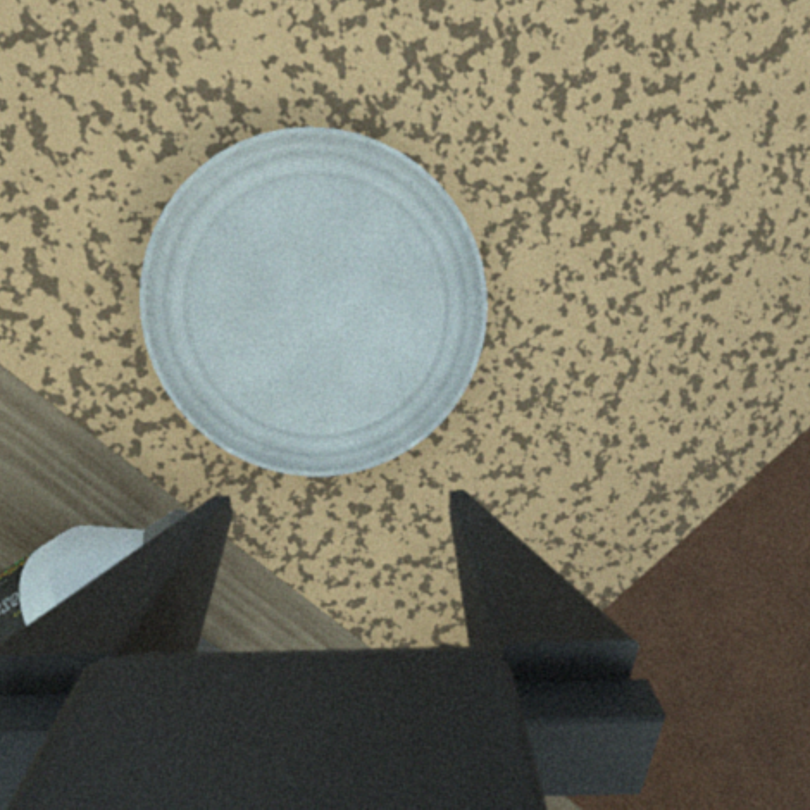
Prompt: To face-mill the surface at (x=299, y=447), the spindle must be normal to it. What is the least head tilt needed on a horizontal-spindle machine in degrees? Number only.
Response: 68

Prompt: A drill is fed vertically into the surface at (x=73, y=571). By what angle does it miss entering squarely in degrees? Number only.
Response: 57

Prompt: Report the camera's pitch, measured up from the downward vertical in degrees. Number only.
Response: 16

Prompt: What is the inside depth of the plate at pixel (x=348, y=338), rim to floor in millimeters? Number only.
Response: 10

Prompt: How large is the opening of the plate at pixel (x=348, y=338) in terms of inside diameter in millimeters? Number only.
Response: 150

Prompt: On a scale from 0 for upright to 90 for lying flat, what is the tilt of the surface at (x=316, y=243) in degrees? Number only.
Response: 90

